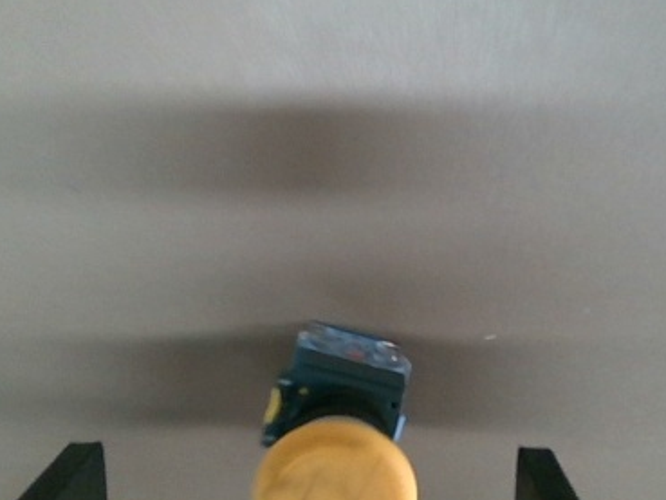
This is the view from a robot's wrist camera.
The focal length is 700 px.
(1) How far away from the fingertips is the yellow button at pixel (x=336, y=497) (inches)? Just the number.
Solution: 0.3
